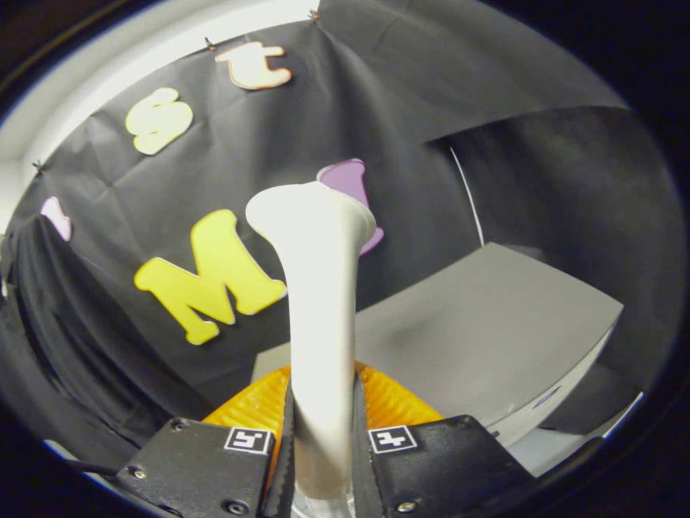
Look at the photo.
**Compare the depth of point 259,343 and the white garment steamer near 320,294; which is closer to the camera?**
the white garment steamer near 320,294

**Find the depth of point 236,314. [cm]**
approx. 63.3 cm

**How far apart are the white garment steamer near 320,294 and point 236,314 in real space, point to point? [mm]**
approx. 598 mm

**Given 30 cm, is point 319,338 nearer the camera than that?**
yes

